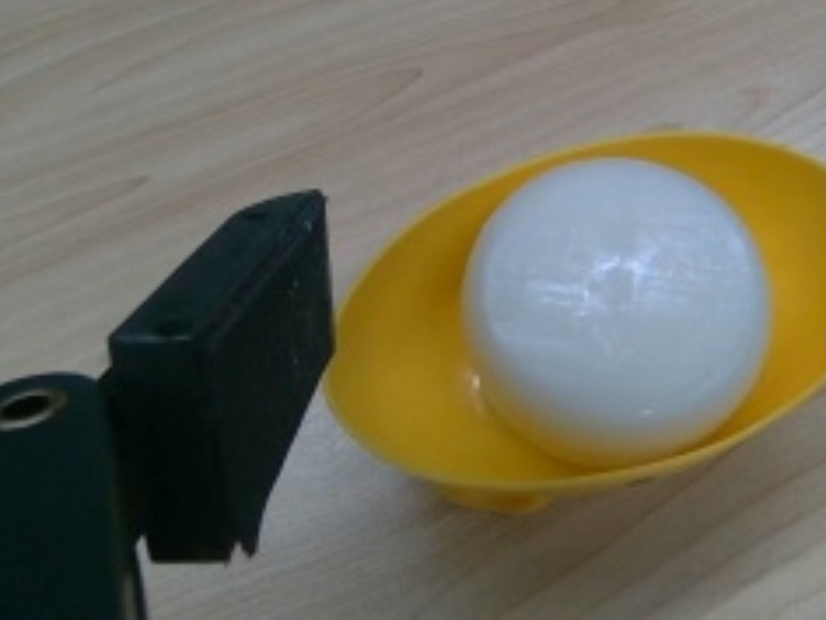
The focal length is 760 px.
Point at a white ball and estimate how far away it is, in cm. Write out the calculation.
Location: (617, 278)
Endpoints: (467, 311), (768, 311)
Span in the image = 768 − 467 = 301 px
Actual span ≈ 6.2 cm
Distance = focal length × actual span ÷ span in the image = 760 × 6.2 ÷ 301 = 15.7 cm
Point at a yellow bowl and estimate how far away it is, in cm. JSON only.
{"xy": [404, 397], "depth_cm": 16.9}
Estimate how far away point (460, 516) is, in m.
0.192
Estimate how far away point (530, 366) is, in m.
0.152
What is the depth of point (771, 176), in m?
0.187
